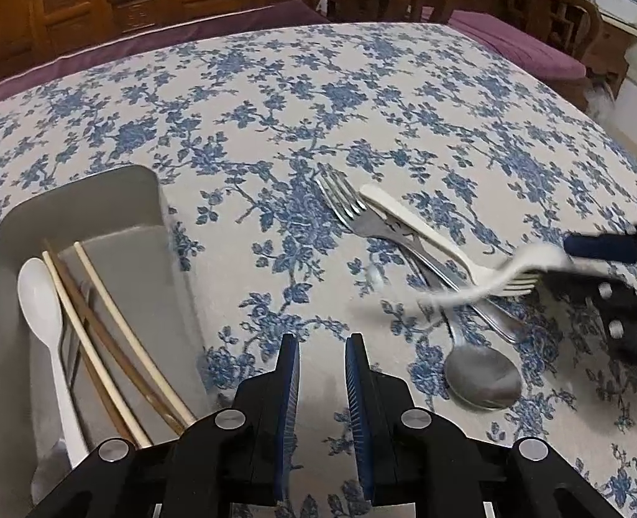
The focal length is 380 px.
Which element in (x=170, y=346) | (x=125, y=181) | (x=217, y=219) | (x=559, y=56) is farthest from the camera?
(x=559, y=56)

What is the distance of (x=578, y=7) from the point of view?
865 mm

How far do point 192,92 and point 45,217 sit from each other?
0.251 m

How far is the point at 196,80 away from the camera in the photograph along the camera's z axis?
42.2cm

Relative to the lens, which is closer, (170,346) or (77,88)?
(170,346)

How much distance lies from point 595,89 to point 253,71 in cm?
165.5

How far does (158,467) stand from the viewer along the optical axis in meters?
0.068

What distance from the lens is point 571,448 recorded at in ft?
0.545

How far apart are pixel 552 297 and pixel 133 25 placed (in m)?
1.241

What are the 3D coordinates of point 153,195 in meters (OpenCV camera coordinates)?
(-0.111, -0.042, 0.239)

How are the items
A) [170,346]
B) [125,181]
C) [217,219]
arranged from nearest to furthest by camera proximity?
[170,346]
[125,181]
[217,219]

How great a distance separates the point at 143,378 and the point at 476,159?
328 mm

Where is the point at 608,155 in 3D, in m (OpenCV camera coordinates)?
(0.373, -0.132, 0.374)

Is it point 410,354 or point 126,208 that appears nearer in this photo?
point 410,354

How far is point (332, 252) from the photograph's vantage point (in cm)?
25.4

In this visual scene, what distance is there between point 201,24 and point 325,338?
3.470ft

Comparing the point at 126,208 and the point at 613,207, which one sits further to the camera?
the point at 613,207

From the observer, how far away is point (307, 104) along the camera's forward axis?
0.381 m

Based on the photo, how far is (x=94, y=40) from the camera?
34.81 inches

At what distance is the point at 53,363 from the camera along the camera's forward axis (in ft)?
0.597

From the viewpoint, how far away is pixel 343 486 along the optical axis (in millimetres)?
161

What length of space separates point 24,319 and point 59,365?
49 millimetres

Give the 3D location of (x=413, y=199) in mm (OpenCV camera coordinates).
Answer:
(74, -46, 291)
